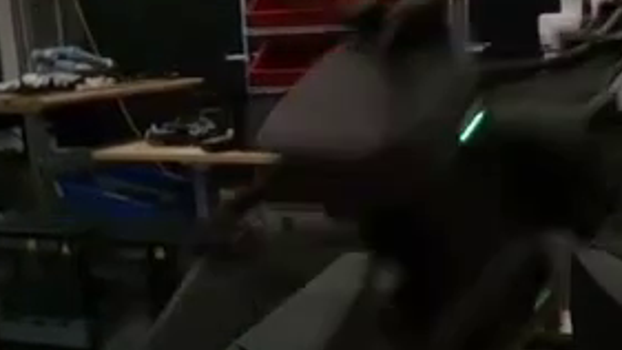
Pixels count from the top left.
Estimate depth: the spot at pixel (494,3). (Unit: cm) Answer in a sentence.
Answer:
The camera sees the spot at pixel (494,3) at a depth of 375 centimeters.
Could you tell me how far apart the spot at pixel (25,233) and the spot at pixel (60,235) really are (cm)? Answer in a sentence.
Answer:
The estimated distance from the spot at pixel (60,235) to the spot at pixel (25,233) is 19 centimeters.
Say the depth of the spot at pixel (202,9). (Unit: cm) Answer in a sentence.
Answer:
The camera is separated from the spot at pixel (202,9) by 467 centimeters.
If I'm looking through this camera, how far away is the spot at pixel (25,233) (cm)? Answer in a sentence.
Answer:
The photo places the spot at pixel (25,233) at a depth of 311 centimeters.
